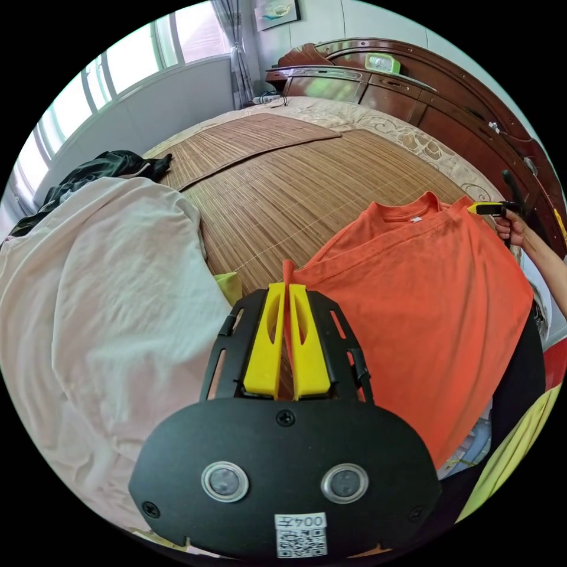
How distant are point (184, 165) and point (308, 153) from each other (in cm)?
39.4

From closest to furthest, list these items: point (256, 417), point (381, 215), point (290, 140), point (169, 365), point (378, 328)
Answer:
1. point (256, 417)
2. point (169, 365)
3. point (378, 328)
4. point (381, 215)
5. point (290, 140)

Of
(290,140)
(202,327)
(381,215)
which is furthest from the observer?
(290,140)

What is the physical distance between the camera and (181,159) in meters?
0.431

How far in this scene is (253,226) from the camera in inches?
10.46

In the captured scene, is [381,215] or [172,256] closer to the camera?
[172,256]

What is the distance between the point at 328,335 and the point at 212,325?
0.389ft

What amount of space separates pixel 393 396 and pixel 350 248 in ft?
0.660

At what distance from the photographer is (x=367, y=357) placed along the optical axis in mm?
166

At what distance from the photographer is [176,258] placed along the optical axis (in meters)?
0.197

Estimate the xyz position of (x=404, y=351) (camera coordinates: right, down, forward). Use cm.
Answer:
(14.6, 7.7, 16.3)

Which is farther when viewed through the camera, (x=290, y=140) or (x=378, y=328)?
(x=290, y=140)

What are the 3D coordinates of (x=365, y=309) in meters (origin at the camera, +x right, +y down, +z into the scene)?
(0.098, 0.025, 0.188)

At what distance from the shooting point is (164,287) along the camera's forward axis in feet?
0.541

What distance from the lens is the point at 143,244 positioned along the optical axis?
16.7 cm

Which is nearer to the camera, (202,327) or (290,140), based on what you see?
(202,327)

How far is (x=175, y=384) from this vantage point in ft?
0.380

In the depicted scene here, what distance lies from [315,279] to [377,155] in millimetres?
503

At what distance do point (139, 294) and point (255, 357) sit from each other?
0.527ft

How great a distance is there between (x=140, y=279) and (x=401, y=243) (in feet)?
1.202

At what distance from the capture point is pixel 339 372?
0.065m

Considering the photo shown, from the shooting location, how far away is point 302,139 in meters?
0.409

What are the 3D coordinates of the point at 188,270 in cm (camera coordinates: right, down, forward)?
(-12.4, -2.3, 19.2)
